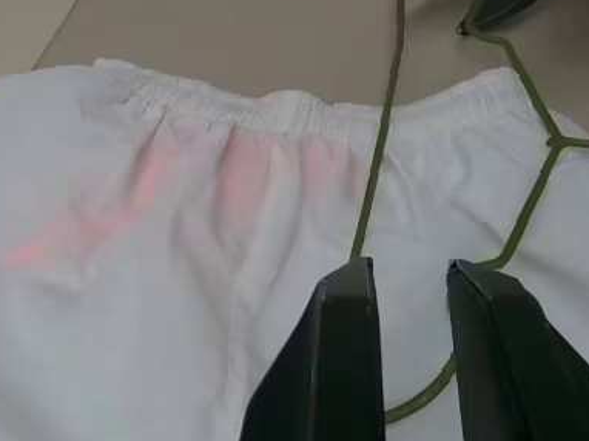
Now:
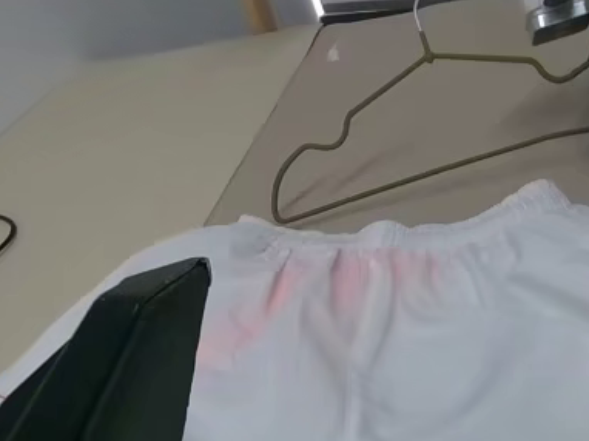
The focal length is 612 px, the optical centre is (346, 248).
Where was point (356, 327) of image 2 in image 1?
[247, 244]
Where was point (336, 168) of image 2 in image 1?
[237, 2]
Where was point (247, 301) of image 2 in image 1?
[100, 187]
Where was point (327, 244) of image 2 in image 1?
[217, 110]
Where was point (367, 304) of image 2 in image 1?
[264, 212]
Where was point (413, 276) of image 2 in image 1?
[328, 180]
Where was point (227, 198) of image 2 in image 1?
[84, 21]
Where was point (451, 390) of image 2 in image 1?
hidden
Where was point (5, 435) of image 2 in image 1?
on the gripper
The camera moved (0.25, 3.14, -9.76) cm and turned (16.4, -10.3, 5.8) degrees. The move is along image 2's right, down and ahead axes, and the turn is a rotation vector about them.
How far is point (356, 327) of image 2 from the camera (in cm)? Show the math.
In image 1: (247, 244)
Lens distortion: small
Corrected for the turn = (247, 244) rotated by (-16.4, 10.3, -5.8) degrees = (366, 428)
Shift in y = 428 − 327 = 101 px
Pixels from centre = 428 − 248 = 180 px
Depth = (focal length × move down − pixels from centre × move ahead) ÷ shift = (612 × 3.14 − 180 × (-9.76)) ÷ 101 = (1921.68 − (-1756.8)) ÷ 101 = 3678.48 ÷ 101 = 36.4 cm
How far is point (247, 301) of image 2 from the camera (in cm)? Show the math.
In image 1: (100, 187)
Lens distortion: small
Corrected for the turn = (100, 187) rotated by (-16.4, 10.3, -5.8) degrees = (222, 382)
Shift in y = 382 − 301 = 81 px
Pixels from centre = 382 − 248 = 134 px
Depth = (focal length × move down − pixels from centre × move ahead) ÷ shift = (612 × 3.14 − 134 × (-9.76)) ÷ 81 = (1921.68 − (-1307.84)) ÷ 81 = 3229.52 ÷ 81 = 39.9 cm
